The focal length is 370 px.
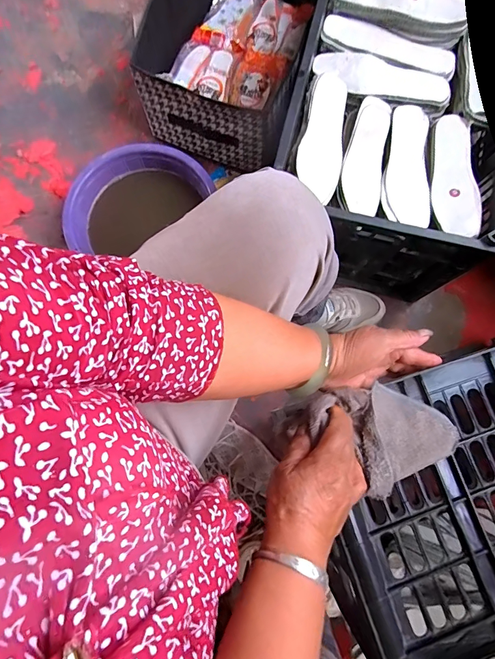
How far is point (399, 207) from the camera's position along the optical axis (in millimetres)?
580

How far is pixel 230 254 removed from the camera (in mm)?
309

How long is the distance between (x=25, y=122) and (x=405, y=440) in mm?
1062

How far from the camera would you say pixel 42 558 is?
0.143 metres

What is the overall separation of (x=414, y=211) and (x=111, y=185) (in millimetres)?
590

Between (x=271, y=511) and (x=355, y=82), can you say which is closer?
(x=271, y=511)

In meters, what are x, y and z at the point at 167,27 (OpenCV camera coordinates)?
(-0.156, -0.589, 0.723)

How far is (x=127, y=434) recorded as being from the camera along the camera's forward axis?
209 mm

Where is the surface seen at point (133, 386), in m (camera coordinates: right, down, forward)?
(-0.080, 0.039, 0.262)

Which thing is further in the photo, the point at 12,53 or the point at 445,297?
the point at 12,53

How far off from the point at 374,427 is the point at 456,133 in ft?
1.690

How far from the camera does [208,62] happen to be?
2.653 ft

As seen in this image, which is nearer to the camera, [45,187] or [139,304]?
[139,304]

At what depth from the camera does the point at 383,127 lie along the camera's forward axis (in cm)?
61.3

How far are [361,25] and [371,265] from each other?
1.352ft

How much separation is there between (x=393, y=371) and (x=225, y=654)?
307 millimetres

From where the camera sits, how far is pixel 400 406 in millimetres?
408

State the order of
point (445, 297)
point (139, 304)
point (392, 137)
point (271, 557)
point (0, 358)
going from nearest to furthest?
1. point (0, 358)
2. point (139, 304)
3. point (271, 557)
4. point (392, 137)
5. point (445, 297)

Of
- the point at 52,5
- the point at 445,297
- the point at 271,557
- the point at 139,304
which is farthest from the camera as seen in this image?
the point at 52,5

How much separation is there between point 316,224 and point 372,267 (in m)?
0.410

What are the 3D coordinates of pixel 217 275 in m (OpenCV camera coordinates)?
(-0.025, -0.046, 0.315)

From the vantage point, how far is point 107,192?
783 mm

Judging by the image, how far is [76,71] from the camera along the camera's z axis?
0.895 meters
